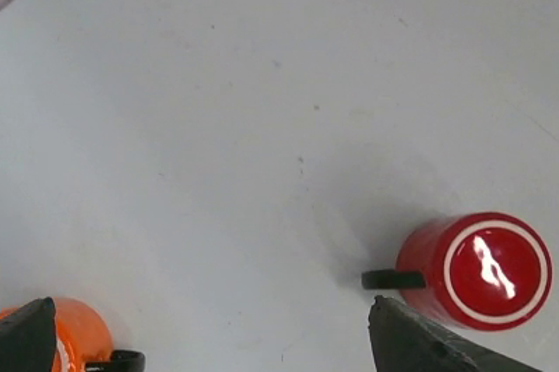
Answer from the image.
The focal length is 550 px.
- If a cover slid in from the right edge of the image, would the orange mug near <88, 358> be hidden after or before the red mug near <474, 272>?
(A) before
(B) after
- B
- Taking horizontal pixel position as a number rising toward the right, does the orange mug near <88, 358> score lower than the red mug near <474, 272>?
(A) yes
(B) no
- A
